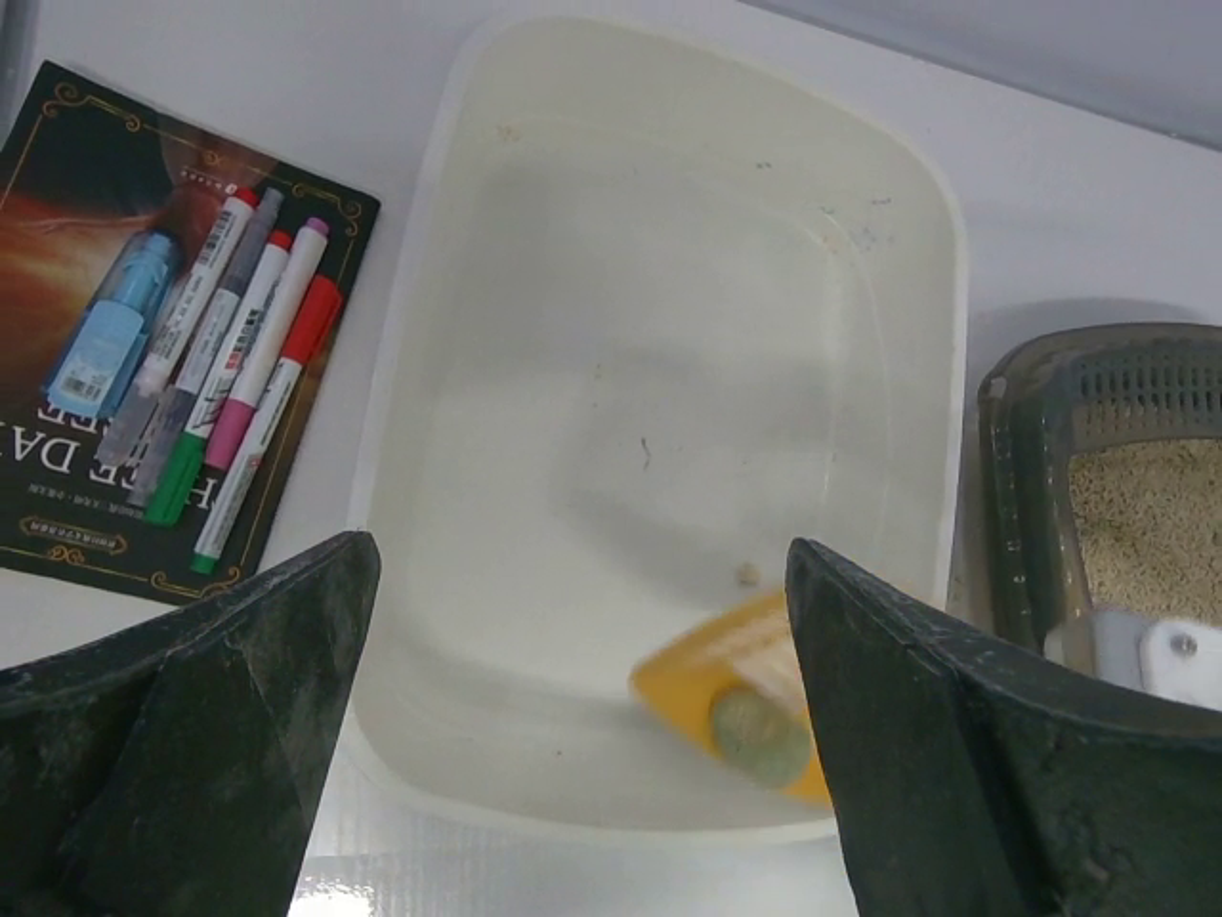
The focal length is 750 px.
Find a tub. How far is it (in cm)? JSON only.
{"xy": [669, 287], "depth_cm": 42.0}
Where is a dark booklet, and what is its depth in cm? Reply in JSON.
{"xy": [86, 449], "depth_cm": 32.2}
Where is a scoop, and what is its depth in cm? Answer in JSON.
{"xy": [716, 673], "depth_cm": 24.7}
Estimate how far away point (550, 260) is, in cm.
40.0
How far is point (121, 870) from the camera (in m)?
0.074
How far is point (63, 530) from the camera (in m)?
0.318
